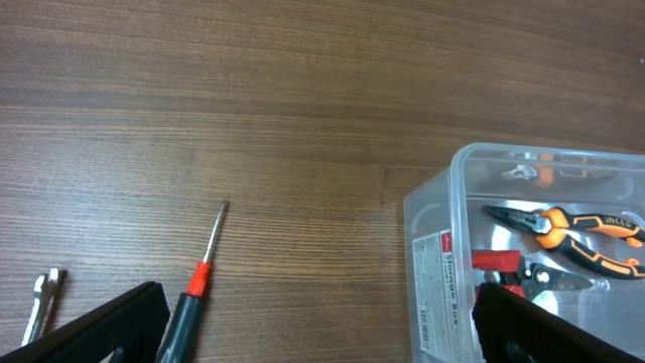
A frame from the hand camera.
What's the remaining forward stroke to the small metal wrench (cm)?
=> 9.7
Compute the lateral displacement of the black-and-red screwdriver from the center of the fingertips. Use cm.
=> left 9.6
The small metal wrench, left of the hand or right of it?
=> left
depth of the black-and-red screwdriver
Use cm.
=> 21.6
